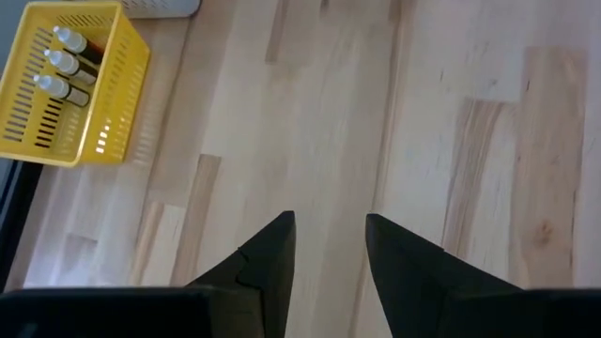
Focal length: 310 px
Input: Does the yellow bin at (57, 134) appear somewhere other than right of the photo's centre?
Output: yes
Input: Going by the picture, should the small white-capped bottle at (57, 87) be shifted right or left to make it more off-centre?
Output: left
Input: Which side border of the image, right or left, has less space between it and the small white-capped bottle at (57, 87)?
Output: left
